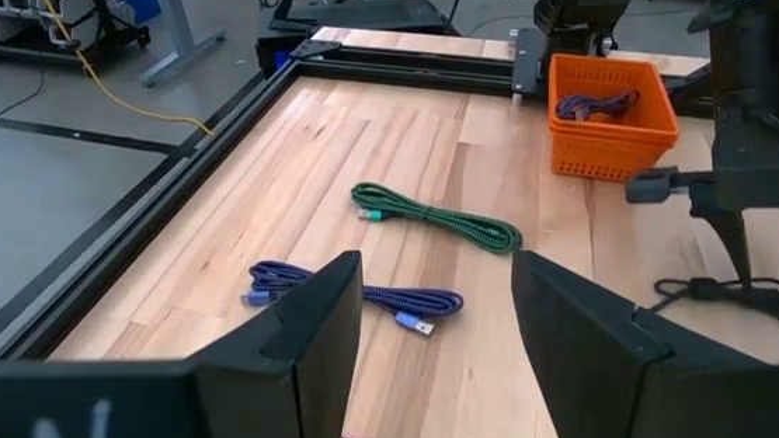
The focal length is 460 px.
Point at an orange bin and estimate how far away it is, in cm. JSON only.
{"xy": [607, 148], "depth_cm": 43.4}
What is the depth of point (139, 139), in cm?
219.8
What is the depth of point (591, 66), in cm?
52.5
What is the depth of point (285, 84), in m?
0.63
